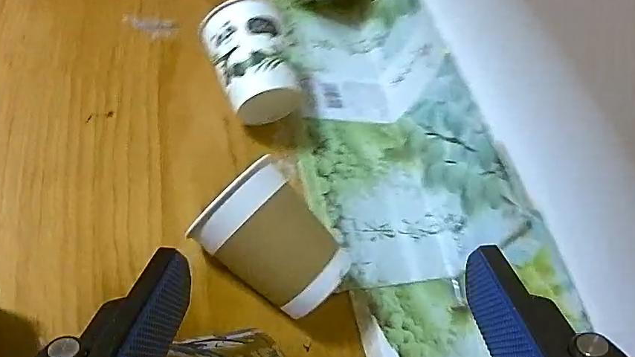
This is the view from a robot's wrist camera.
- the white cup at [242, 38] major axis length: 0.102 metres
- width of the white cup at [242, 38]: 0.056 metres
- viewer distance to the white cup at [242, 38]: 0.339 metres
